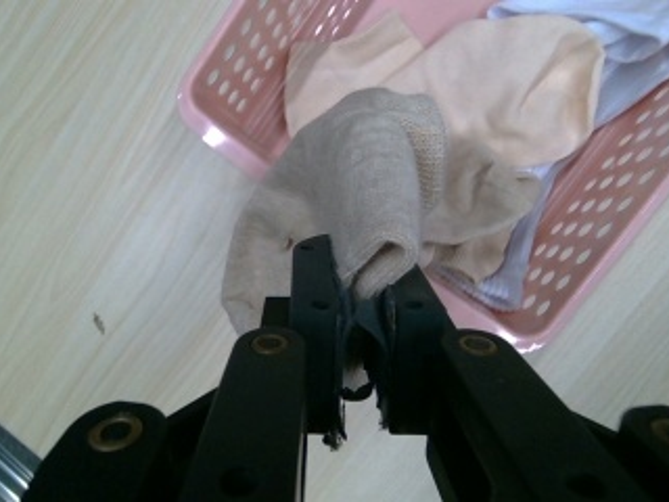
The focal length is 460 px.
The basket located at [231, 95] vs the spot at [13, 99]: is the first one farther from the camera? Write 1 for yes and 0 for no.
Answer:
0
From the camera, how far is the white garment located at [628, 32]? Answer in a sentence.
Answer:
The camera sees the white garment located at [628, 32] at a depth of 9.6 inches.
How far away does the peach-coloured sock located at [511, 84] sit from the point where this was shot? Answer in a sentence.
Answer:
The camera is separated from the peach-coloured sock located at [511, 84] by 9.9 inches.
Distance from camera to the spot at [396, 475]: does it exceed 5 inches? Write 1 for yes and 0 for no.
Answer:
1
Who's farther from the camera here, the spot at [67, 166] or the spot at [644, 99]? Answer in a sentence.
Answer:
Comparing how far the spot at [67, 166] and the spot at [644, 99] are from the camera, the farther is the spot at [67, 166].
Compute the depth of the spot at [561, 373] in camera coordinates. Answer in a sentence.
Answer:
Relative to the camera, the spot at [561, 373] sits at a depth of 11.5 inches.
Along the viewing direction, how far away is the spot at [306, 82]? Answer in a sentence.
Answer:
From the lens, the spot at [306, 82] is about 11.0 inches away.
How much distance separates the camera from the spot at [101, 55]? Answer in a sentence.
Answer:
The picture puts the spot at [101, 55] at a depth of 11.9 inches.
